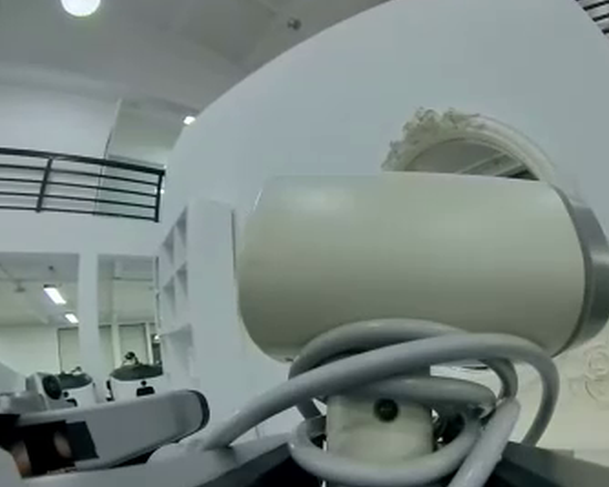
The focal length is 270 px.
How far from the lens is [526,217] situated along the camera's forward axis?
7.2cm

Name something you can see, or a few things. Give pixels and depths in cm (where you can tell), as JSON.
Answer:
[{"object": "grey cord", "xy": [425, 380]}, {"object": "hair dryer", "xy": [416, 265], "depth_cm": 7.7}]

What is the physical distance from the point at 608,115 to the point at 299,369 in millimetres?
706

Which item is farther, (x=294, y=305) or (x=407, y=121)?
(x=407, y=121)

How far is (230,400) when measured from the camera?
1.238 m

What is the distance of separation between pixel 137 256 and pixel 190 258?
2.376 metres

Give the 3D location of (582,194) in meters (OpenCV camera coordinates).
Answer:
(0.497, -0.122, 0.352)

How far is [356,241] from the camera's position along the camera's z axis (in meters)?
0.084

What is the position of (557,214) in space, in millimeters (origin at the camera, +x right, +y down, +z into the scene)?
(84, -14, 70)

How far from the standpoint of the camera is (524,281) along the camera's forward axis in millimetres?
67

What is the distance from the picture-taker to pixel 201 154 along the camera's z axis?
2401 millimetres

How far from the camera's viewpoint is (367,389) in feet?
0.234

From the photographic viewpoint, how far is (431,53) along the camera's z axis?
698 millimetres

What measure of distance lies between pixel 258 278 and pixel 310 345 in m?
0.027

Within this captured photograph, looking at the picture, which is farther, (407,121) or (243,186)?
(243,186)

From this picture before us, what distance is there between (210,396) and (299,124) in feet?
4.189

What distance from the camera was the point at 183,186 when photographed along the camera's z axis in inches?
108.41

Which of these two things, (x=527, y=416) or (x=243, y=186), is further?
(x=243, y=186)
